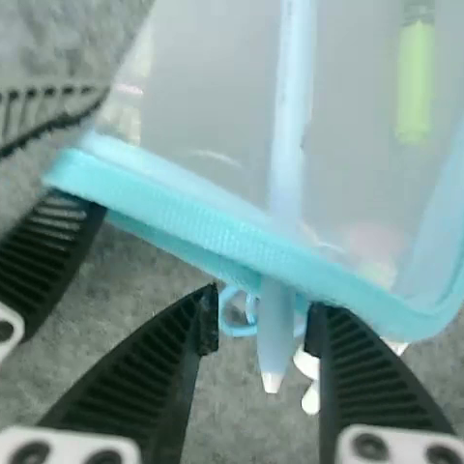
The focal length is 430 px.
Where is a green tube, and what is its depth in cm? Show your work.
Location: (416, 63)
Endpoints: (399, 71), (433, 72)
Span in the image = √((433 - 399)² + (72 - 71)²) = 34 px
Physical span ≈ 1.5 cm
Depth = focal length × physical span / span in the image = 430 × 1.5 / 34 = 19.0 cm
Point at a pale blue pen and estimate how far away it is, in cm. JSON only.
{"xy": [298, 28], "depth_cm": 18.2}
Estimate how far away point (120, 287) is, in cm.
23.8
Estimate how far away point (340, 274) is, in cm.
12.2
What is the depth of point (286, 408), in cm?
26.0
